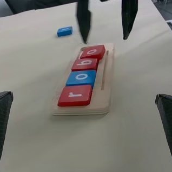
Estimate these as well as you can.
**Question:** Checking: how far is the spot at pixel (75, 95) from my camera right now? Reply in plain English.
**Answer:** It's about 0.220 m away.

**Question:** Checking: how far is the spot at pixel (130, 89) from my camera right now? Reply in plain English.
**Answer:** It's about 0.234 m away.

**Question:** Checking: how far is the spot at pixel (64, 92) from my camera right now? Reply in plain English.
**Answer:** It's about 0.229 m away.

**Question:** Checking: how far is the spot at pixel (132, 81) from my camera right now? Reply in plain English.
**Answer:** It's about 0.246 m away.

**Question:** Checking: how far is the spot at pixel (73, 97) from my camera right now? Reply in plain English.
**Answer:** It's about 0.217 m away.

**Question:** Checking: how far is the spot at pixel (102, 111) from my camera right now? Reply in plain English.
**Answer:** It's about 0.204 m away.

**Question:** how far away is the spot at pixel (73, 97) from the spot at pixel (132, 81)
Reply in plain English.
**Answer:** Around 0.073 m.

